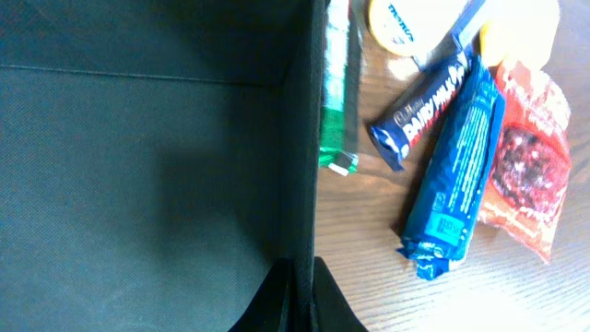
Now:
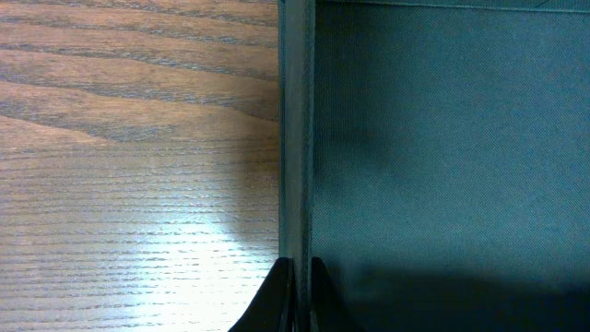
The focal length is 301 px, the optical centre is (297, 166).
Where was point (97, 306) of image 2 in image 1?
out of view
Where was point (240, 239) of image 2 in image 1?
out of view
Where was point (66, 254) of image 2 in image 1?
out of view
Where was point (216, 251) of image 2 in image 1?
out of view
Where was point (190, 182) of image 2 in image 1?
out of view
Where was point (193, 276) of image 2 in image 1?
out of view
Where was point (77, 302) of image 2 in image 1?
out of view
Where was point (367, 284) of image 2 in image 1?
out of view
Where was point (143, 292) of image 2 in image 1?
out of view
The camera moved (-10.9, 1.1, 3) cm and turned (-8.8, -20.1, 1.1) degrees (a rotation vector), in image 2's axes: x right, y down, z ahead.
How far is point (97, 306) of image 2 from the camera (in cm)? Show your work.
In image 1: out of view, so can't triangulate
Estimated depth ≈ 13.8 cm
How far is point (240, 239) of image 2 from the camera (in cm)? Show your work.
In image 1: out of view, so can't triangulate
Estimated depth ≈ 14.2 cm
